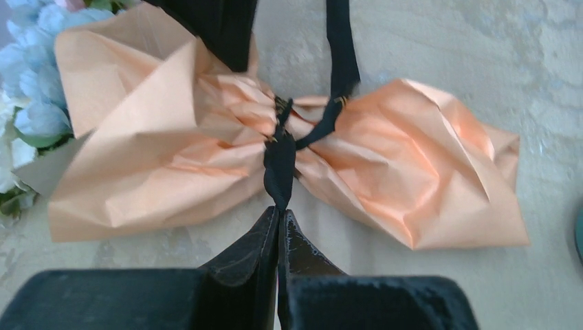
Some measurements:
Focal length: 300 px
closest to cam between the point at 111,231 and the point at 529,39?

the point at 111,231

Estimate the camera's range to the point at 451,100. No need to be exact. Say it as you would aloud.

one hundred eighty-six millimetres

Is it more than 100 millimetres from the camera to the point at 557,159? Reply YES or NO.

YES

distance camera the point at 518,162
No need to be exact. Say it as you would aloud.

two hundred twenty-nine millimetres

